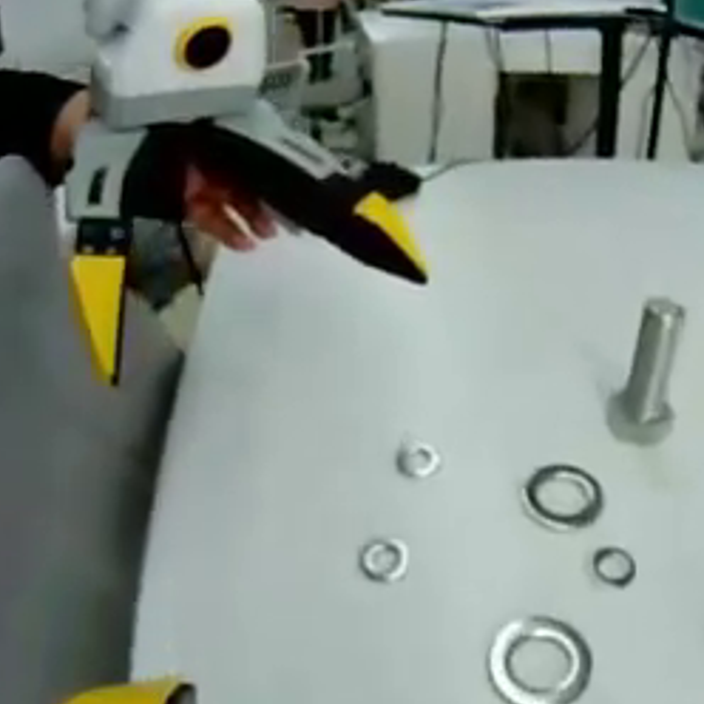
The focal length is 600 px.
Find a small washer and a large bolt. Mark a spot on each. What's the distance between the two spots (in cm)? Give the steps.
Small washer: at (552, 478), depth ≈ 25.9 cm
Large bolt: at (640, 407), depth ≈ 26.4 cm
Gap in the image plane ≈ 5.3 cm
Depth gap = 26.4 − 25.9 = 0.5 cm
Distance = √(gap in the image plane² + depth gap²) = √(5.3² + 0.5²) = 5.3 cm
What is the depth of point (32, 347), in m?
0.234
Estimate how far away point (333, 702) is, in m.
0.188
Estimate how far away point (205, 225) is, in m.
0.293
